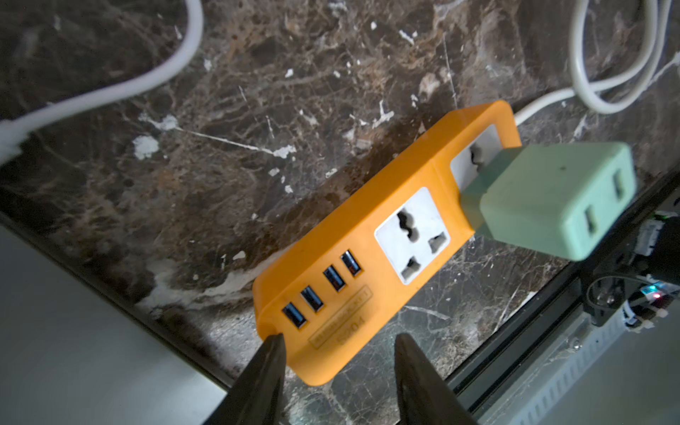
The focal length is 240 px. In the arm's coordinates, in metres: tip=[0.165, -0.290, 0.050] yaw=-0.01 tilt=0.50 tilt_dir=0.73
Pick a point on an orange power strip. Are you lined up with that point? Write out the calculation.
Orange power strip: pixel (345, 278)
Spot straight below the gripper: (328, 331)
Offset right in the image ~ 0.008 m
Offset up in the image ~ 0.022 m
Image right, in the arm's axes = (cos(yaw), sin(yaw)) = (cos(-0.01), sin(-0.01)) = (1.000, -0.010)
Image up, in the arm's axes = (-sin(yaw), cos(yaw)) = (0.010, 1.000)
Move = offset right * image right + offset up * image up = 0.008 * (1.000, -0.010) + 0.022 * (0.010, 1.000) = (0.008, 0.022) m
Target = tip + move = (0.165, -0.290) + (0.008, 0.022) = (0.173, -0.268) m
Distance to move = sqrt(0.008**2 + 0.022**2) = 0.023 m
Lined up (within 0.02 m)? 0.023 >= 0.02, so no
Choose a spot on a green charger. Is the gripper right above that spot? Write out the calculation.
Green charger: pixel (549, 197)
Spot straight below the gripper: (328, 331)
Offset right in the image ~ 0.073 m
Offset up in the image ~ 0.056 m
Image right, in the arm's axes = (cos(yaw), sin(yaw)) = (cos(-0.01), sin(-0.01)) = (1.000, -0.010)
Image up, in the arm's axes = (-sin(yaw), cos(yaw)) = (0.010, 1.000)
Move = offset right * image right + offset up * image up = 0.073 * (1.000, -0.010) + 0.056 * (0.010, 1.000) = (0.074, 0.055) m
Target = tip + move = (0.165, -0.290) + (0.074, 0.055) = (0.239, -0.235) m
Distance to move = sqrt(0.074**2 + 0.055**2) = 0.092 m
Lined up (within 0.02 m)? 0.092 >= 0.02, so no
